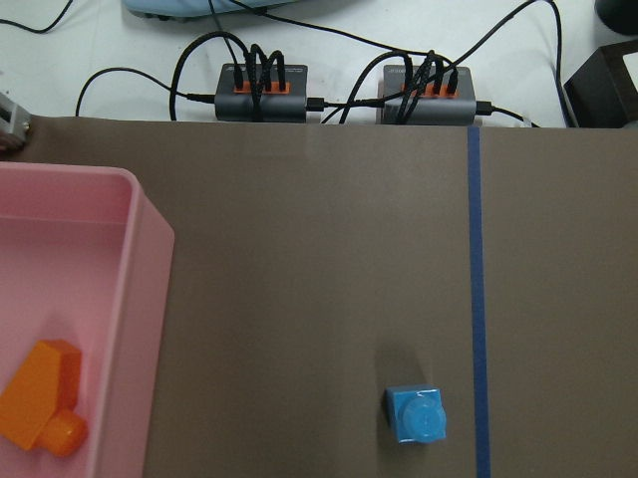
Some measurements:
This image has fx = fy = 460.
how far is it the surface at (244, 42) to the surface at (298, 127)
roughly 8.0 in

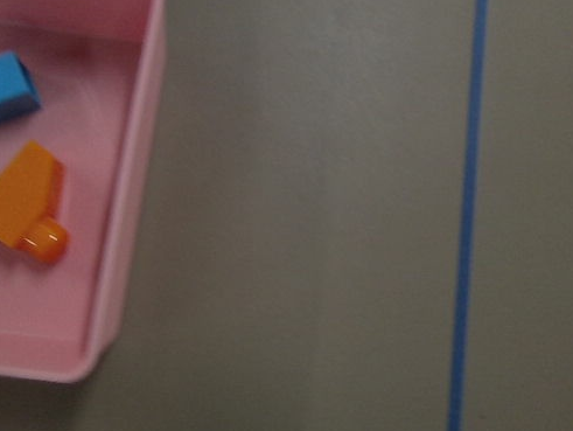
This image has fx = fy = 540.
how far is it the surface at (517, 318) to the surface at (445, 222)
roughly 3.5 in

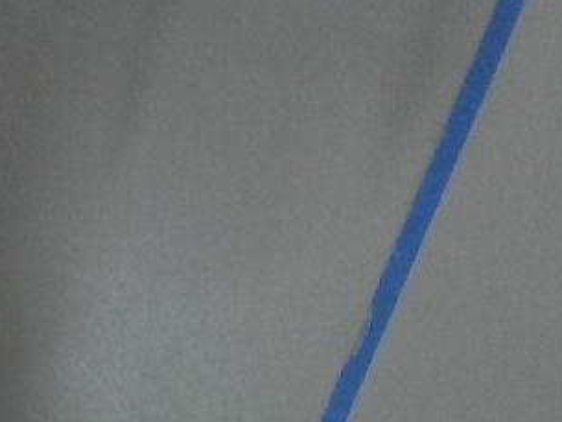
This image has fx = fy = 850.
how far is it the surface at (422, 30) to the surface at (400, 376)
roughly 5.3 in

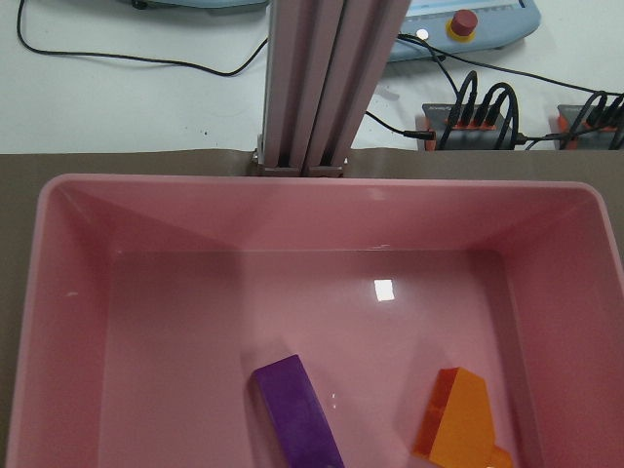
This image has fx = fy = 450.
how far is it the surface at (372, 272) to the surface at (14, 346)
roughly 10.6 in

